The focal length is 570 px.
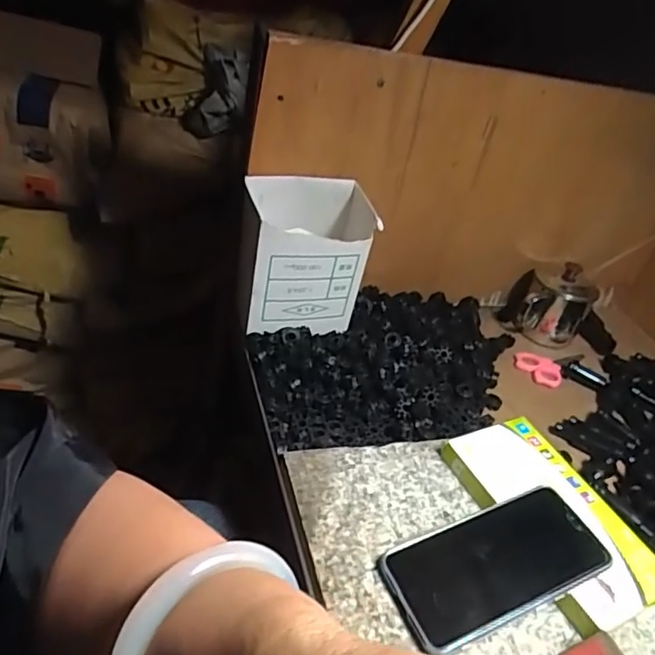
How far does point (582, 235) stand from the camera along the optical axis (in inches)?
29.31

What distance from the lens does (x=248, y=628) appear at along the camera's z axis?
0.156m

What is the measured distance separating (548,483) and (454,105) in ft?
1.202

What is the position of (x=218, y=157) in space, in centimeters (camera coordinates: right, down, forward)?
(-18.4, -28.6, 95.9)

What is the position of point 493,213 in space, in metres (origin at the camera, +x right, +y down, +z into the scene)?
(0.194, -0.134, 0.668)

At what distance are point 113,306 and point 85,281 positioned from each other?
0.064 metres

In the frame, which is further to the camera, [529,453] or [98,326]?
[98,326]

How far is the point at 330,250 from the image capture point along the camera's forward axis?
0.548m

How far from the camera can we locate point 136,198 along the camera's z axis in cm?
94.2

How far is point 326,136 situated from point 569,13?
0.427m

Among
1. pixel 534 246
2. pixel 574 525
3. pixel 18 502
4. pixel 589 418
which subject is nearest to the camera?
pixel 18 502

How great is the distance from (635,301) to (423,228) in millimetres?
371

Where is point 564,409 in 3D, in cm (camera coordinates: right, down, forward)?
(27.0, 9.3, 64.7)

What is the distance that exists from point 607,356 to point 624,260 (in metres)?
0.166

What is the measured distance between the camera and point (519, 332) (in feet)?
2.498

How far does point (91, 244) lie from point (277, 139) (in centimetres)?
53.7

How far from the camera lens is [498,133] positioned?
23.74 inches

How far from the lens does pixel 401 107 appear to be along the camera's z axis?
551 millimetres

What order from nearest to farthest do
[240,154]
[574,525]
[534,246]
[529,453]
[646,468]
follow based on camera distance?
1. [574,525]
2. [529,453]
3. [646,468]
4. [534,246]
5. [240,154]

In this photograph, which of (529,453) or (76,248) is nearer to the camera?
(529,453)

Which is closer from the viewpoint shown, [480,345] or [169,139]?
[480,345]

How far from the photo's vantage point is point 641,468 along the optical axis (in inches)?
21.97

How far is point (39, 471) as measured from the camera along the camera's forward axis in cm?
23.9
